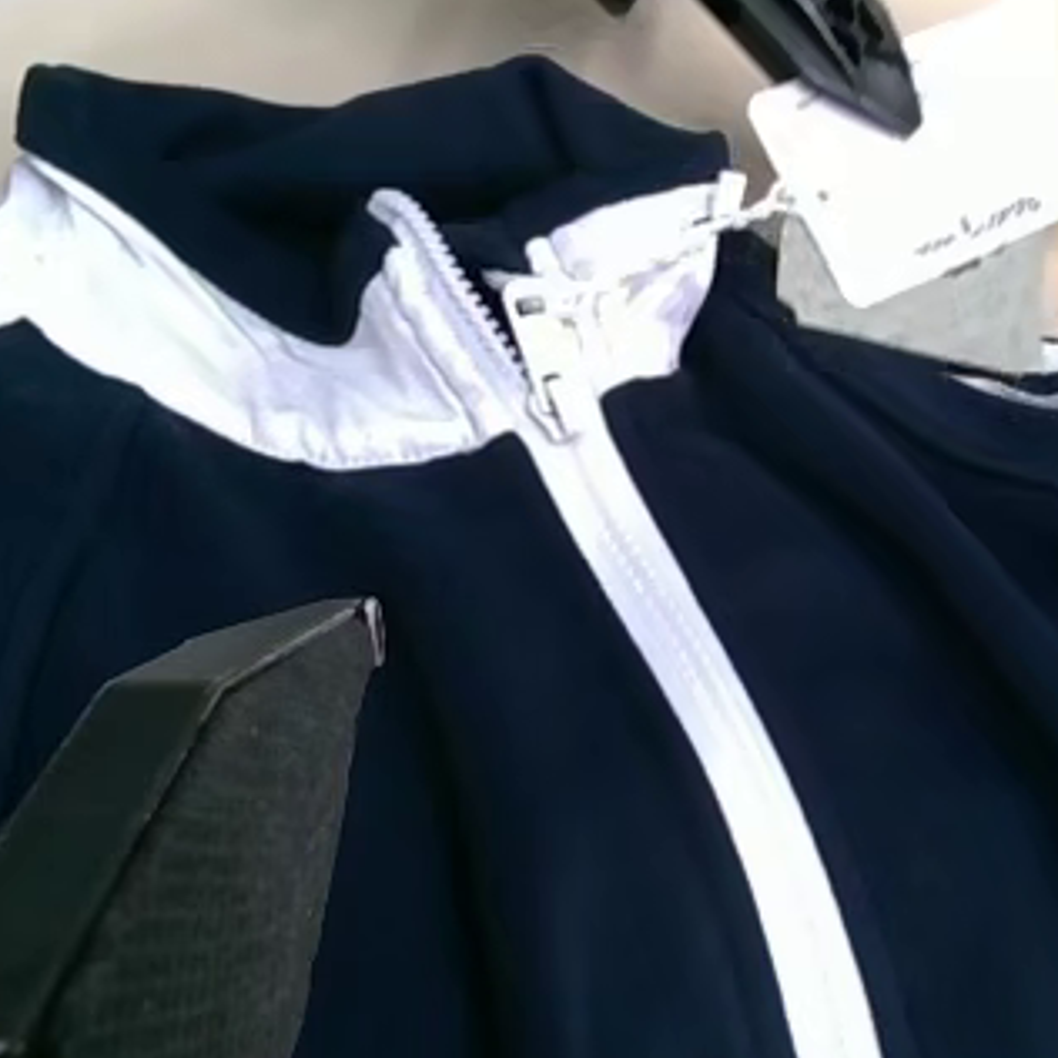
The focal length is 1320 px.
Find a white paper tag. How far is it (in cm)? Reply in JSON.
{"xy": [1006, 162], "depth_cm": 30.8}
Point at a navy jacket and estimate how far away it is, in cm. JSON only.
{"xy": [795, 965], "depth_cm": 20.3}
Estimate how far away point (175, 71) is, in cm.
32.5
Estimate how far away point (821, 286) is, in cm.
29.7
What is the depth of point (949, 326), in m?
0.304
